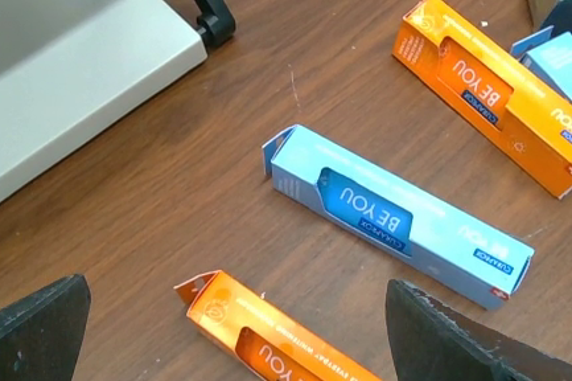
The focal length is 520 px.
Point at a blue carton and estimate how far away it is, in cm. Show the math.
Location: (480, 261)
Edge pixels: (263, 147), (520, 284)
Span in the image = sqrt((520 - 263)^2 + (284 - 147)^2) = 291 px
Real span ≈ 17.0 cm
Distance = focal length * real span / span in the image = 520 * 17.0 / 291 = 30.4 cm
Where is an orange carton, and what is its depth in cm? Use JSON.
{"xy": [540, 131], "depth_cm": 31.8}
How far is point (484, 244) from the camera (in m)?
0.291
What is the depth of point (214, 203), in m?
0.353
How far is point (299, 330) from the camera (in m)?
0.278
